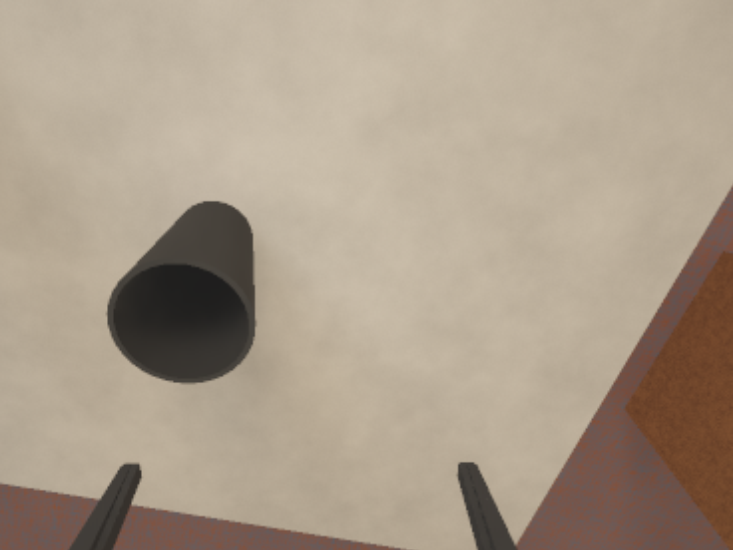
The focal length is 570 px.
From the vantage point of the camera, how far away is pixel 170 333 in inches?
11.95

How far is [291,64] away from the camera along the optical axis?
31.9cm

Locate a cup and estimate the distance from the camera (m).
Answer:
(190,301), 0.332 m

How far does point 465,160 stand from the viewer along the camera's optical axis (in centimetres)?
35.4

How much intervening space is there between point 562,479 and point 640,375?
0.407 metres

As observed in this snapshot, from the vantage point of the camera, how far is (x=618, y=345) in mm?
429

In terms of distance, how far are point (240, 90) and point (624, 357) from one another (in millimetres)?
329

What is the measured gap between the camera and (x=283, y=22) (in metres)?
0.309

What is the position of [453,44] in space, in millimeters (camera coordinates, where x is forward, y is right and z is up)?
(323, 48, 129)

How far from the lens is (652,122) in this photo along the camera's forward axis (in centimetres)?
35.5

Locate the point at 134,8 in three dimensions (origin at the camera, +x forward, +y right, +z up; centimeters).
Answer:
(29.8, -12.6, 14.4)

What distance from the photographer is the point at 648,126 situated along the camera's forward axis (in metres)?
0.356

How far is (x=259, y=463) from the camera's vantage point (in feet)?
1.483
